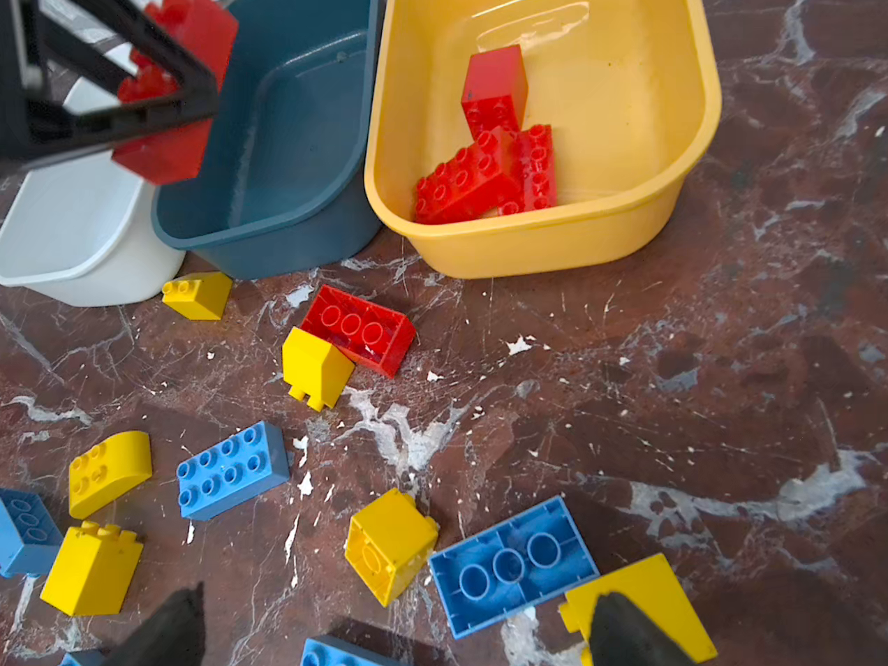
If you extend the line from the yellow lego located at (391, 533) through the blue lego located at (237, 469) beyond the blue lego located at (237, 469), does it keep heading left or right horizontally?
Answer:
left
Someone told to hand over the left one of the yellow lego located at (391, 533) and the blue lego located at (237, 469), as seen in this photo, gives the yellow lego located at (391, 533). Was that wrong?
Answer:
yes
